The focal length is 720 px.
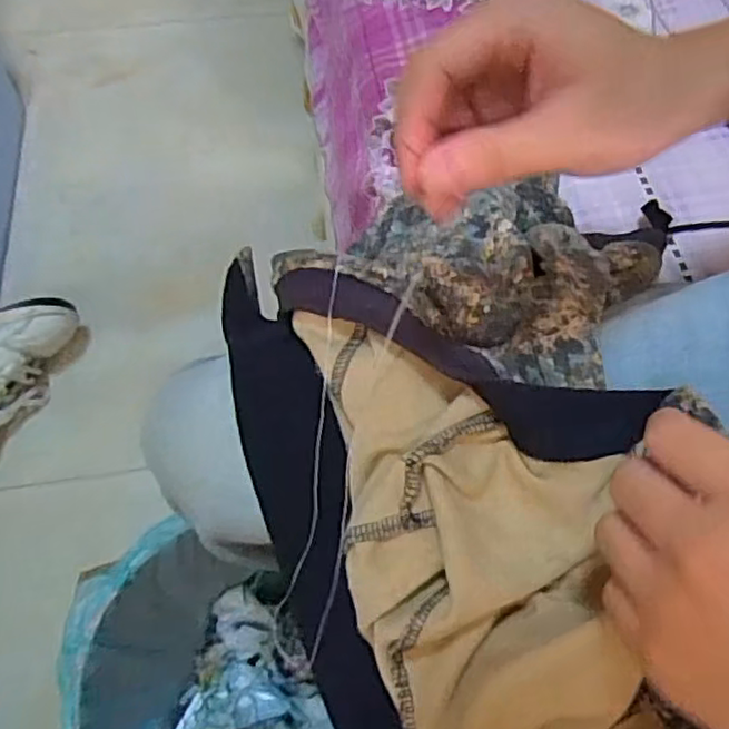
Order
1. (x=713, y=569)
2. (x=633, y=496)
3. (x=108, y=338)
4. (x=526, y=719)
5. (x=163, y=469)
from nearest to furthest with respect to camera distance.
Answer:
1. (x=713, y=569)
2. (x=633, y=496)
3. (x=526, y=719)
4. (x=163, y=469)
5. (x=108, y=338)

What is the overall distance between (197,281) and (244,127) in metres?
0.278

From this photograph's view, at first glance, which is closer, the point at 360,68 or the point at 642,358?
the point at 642,358

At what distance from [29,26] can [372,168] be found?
91.3 cm

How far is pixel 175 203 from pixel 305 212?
199mm

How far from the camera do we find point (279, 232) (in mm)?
1088

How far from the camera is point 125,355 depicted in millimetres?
1013

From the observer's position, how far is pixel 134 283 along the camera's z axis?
3.517 feet

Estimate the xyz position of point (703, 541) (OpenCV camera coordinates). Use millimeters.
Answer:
(107, 55, 216)

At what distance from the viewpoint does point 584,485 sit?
0.326 metres

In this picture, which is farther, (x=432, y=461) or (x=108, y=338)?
(x=108, y=338)

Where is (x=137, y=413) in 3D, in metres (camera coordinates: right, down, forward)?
(-0.278, 0.057, 0.984)

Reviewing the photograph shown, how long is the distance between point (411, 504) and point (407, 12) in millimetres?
504

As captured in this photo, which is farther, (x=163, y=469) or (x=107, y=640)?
(x=107, y=640)

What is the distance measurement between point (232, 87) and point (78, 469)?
62.7 centimetres

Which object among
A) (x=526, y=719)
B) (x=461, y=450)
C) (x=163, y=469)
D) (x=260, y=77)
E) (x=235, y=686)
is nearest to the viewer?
(x=526, y=719)

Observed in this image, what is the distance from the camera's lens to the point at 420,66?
246 millimetres

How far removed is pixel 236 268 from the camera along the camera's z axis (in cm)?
56.2

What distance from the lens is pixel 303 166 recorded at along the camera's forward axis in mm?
1124

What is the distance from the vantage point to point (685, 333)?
369 millimetres

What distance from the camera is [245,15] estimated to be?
1233 millimetres

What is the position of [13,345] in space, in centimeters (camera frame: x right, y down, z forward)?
(-40.5, -2.8, 93.5)

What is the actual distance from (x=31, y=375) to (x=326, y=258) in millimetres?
686
